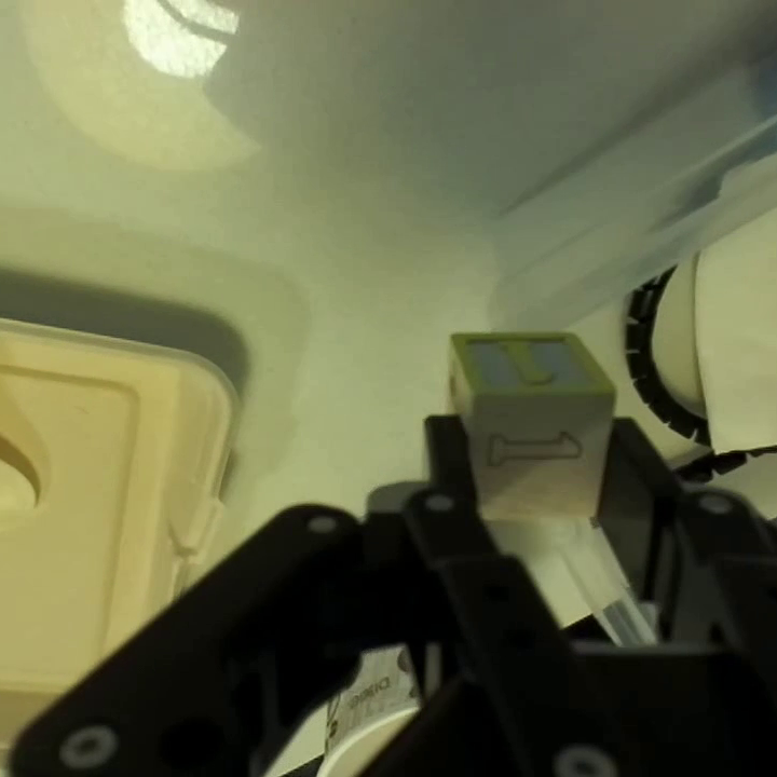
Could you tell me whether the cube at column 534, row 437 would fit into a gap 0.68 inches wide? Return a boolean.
false
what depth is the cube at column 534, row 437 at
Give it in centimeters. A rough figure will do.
It's about 16 centimeters away.
